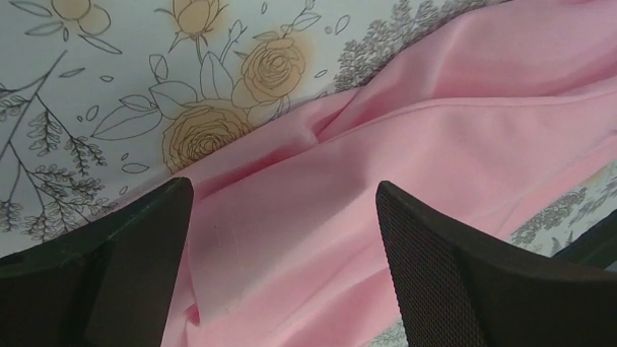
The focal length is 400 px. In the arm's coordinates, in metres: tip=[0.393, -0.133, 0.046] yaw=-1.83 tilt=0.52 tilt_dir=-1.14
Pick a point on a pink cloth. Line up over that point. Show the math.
Pink cloth: pixel (491, 116)
Spot straight below the gripper: (256, 153)
Error right in the picture ≈ 0.089 m
Error up in the picture ≈ 0.016 m
Picture right, in the arm's axes = (cos(yaw), sin(yaw)) = (cos(-1.83), sin(-1.83)) = (-0.256, -0.967)
Picture up, in the arm's axes = (-sin(yaw), cos(yaw)) = (0.967, -0.256)
Move = error right × picture right + error up × picture up = 0.089 × (-0.256, -0.967) + 0.016 × (0.967, -0.256) = (-0.007, -0.090) m
Target = tip + move = (0.393, -0.133) + (-0.007, -0.090) = (0.386, -0.223) m
Distance to move = √((-0.007)² + (-0.090)²) = 0.090 m
Lined up already (within 0.02 m)? 0.090 ≥ 0.02, so no
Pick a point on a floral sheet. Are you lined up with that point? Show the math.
Floral sheet: pixel (146, 26)
Spot straight below the gripper: (256, 153)
Error right in the picture ≈ -0.035 m
Error up in the picture ≈ 0.056 m
Picture right, in the arm's axes = (cos(yaw), sin(yaw)) = (cos(-1.83), sin(-1.83)) = (-0.256, -0.967)
Picture up, in the arm's axes = (-sin(yaw), cos(yaw)) = (0.967, -0.256)
Move = error right × picture right + error up × picture up = -0.035 × (-0.256, -0.967) + 0.056 × (0.967, -0.256) = (0.063, 0.020) m
Target = tip + move = (0.393, -0.133) + (0.063, 0.020) = (0.456, -0.113) m
Distance to move = √(0.063² + 0.020²) = 0.066 m
Lined up (within 0.02 m)? 0.066 ≥ 0.02, so no
